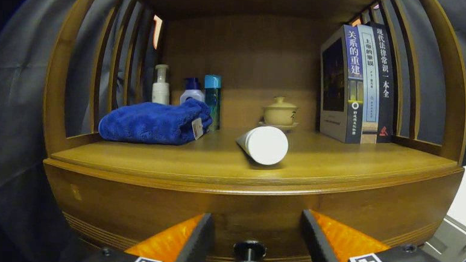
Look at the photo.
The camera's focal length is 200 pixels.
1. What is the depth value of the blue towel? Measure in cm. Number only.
29.3
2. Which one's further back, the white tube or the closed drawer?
white tube
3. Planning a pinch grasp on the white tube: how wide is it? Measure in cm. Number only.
4.6
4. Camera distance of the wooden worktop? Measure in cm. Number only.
20.7
